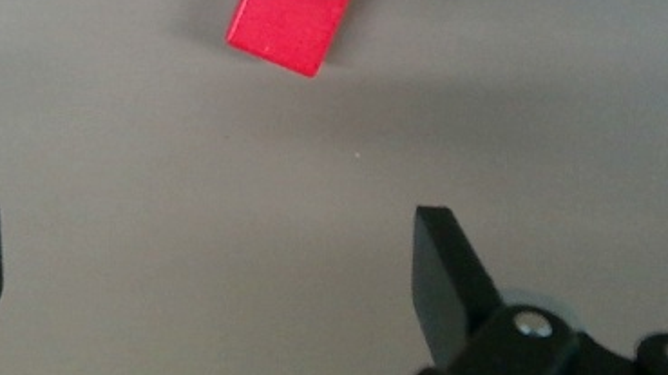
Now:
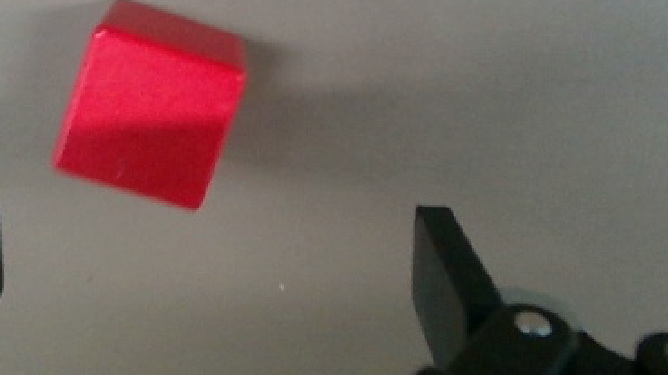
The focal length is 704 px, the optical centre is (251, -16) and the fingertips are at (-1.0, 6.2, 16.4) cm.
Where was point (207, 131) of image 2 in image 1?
[324, 25]
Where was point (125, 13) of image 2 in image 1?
out of view
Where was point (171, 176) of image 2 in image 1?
[298, 53]
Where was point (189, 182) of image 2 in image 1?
[310, 57]
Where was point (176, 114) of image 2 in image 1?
[304, 13]
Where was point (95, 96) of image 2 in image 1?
out of view
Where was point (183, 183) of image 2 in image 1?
[306, 58]
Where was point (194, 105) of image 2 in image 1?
[317, 9]
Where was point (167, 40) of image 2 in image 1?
out of view
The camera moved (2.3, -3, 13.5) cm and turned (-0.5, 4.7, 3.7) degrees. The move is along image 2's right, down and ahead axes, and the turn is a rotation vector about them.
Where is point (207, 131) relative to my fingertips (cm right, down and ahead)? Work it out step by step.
In image 1: (324, 25)
Lens distortion: small
Without the rotation = (324, 25) rotated by (0.5, -4.7, -3.7) degrees = (268, 16)
Disparity in y = 16 − 131 = -115 px
Pixels from centre = 16 − (-16) = 32 px
Depth = (focal length × move down − pixels from centre × move ahead) / disparity = (704 × (-3) − 32 × 13.5) / (-115) = (-2112 − 432) / (-115) = -2544 / (-115) = 22.1 cm
Right of the camera = (x − centre x) × depth / focal length = (207 − 251) × 22.1 / 704 = -1.4 cm
Down from the camera = (y − centre y) × depth / focal length = (131 − (-16)) × 22.1 / 704 = 4.6 cm
From the fingertips = (right, down, depth) − fingertips = (-1.4, 4.6, 22.1) − (-1.0, 6.2, 16.4) = (-0.4, -1.6, 5.7) cm
Between the fingers? no
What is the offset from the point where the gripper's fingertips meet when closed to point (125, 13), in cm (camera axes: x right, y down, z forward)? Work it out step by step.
In image 1: out of view, so can't triangulate
Depth by eye ≈ 24.5 cm
Right of the camera = (x − centre x) × depth / focal length = (125 − 251) × 24.5 / 704 = -4.4 cm
Down from the camera = (y − centre y) × depth / focal length = (13 − (-16)) × 24.5 / 704 = 1.0 cm
From the fingertips = (right, down, depth) − fingertips = (-4.4, 1.0, 24.5) − (-1.0, 6.2, 16.4) = (-3.4, -5.2, 8.1) cm
Between the fingers? no
